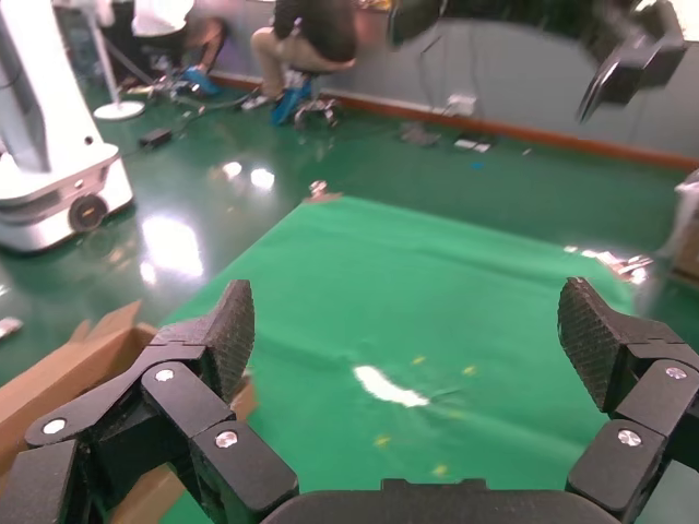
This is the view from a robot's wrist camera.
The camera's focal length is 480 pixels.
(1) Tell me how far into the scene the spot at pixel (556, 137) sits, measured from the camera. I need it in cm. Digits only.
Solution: 311.7
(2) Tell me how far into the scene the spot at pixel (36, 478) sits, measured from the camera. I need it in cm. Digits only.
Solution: 8.3
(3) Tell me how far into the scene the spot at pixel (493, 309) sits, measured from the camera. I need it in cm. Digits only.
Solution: 67.9
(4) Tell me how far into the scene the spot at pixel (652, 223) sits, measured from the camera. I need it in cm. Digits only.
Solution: 230.3
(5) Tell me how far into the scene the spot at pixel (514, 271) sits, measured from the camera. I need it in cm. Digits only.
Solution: 74.7
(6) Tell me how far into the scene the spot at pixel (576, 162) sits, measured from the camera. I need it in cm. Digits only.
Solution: 290.6
